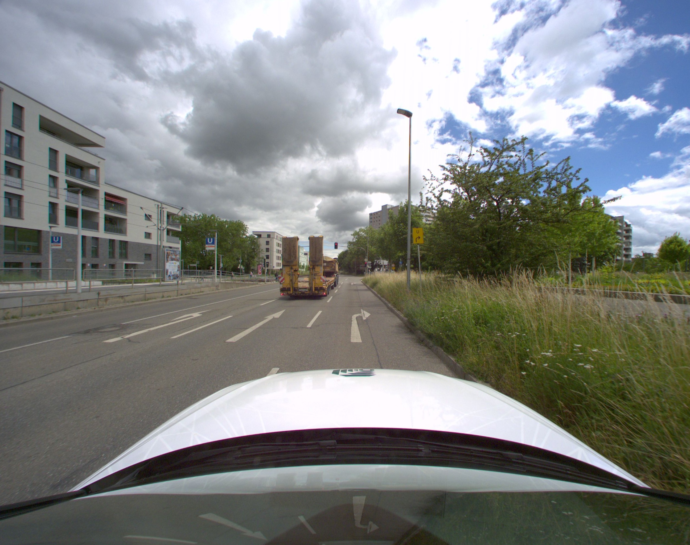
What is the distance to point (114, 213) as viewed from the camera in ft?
116

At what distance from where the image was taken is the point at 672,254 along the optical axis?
30803 millimetres

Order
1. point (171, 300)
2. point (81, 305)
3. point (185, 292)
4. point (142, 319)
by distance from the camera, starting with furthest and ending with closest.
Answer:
point (185, 292), point (171, 300), point (81, 305), point (142, 319)

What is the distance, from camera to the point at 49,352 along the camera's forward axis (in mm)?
5150

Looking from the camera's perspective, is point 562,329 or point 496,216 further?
point 496,216

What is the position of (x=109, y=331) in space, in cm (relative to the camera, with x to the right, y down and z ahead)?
(-646, 161, 693)

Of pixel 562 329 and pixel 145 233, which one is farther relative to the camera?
pixel 145 233

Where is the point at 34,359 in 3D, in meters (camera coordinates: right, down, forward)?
(-5.83, 1.61, 4.78)

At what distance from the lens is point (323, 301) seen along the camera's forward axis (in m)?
13.5

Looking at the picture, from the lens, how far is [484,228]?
10.0 metres

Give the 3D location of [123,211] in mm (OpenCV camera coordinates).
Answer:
(-32354, -8408, 36871)

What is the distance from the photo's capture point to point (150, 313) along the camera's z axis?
1004cm

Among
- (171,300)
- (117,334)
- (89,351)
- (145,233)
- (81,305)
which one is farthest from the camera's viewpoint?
(145,233)

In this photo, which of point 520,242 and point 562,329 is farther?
point 520,242

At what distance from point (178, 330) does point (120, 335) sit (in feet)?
4.17

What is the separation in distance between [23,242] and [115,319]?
35026mm

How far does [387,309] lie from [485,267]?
182 inches

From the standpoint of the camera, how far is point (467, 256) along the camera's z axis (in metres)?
11.8

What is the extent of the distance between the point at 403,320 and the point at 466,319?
10.3 feet

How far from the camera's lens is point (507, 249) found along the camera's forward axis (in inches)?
416

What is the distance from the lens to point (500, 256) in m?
10.2

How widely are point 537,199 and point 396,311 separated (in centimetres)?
758

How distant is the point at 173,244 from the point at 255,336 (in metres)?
51.1
